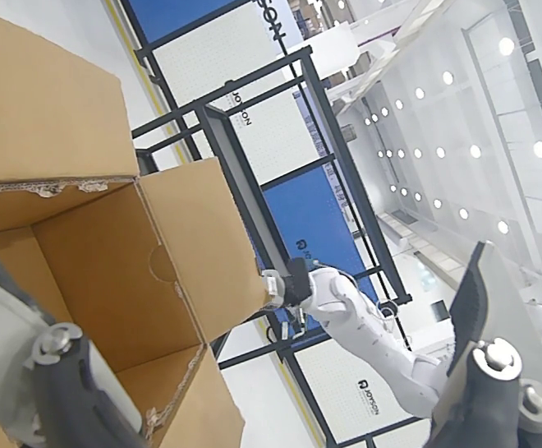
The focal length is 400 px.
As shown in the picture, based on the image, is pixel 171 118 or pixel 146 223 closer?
pixel 146 223

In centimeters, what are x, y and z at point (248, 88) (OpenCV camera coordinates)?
(-18.1, -109.2, 319.0)

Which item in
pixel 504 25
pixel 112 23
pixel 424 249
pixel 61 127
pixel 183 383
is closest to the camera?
pixel 61 127

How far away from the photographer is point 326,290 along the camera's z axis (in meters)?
0.736

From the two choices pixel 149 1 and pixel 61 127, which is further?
pixel 149 1

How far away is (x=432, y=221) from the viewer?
6466 millimetres

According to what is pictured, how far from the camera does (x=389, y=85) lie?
20.731ft

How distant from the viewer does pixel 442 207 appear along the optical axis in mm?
6433

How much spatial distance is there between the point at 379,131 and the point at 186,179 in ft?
20.478

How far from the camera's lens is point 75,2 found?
2.424 metres

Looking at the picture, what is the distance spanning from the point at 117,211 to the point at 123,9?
3.319 metres

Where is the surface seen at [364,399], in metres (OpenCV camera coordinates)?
(0.850, 1.602, 3.514)

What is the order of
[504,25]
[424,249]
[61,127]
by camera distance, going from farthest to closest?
[424,249], [504,25], [61,127]

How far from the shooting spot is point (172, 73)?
322.9 cm

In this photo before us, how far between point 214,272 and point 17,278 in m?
0.229

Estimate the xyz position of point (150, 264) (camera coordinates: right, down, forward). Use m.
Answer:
(-0.149, 0.050, 0.493)

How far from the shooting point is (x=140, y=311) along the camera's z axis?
503 millimetres

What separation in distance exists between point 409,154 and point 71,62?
21.490 feet

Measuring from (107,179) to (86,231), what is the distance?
12.2 centimetres

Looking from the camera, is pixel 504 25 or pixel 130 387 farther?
pixel 504 25

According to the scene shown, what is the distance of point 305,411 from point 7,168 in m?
3.696

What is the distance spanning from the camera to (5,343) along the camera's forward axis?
8.3 centimetres

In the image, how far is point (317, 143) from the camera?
329.0cm
